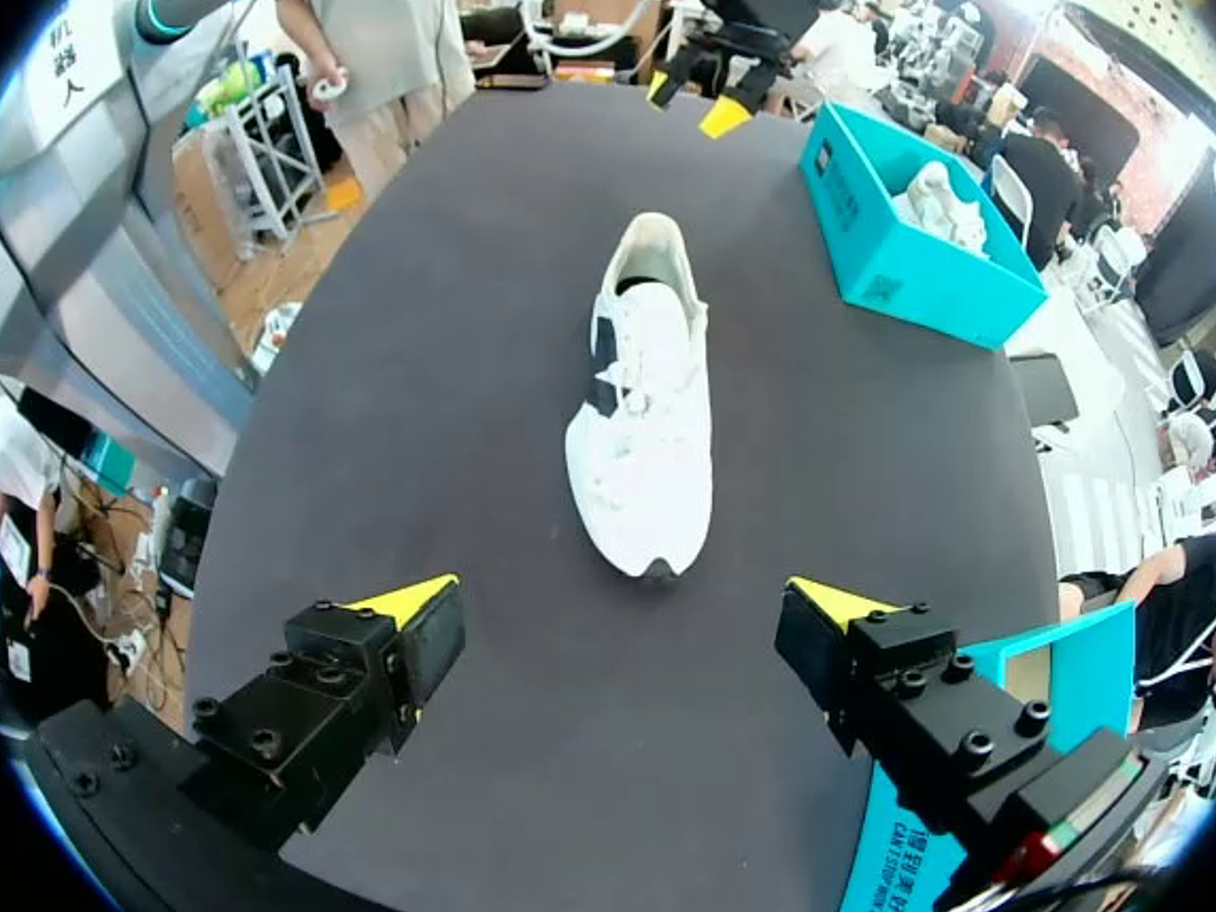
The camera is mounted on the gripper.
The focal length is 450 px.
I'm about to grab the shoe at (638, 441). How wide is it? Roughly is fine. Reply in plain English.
roughly 9 cm
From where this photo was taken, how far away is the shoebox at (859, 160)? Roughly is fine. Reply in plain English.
Somewhere near 44 cm.
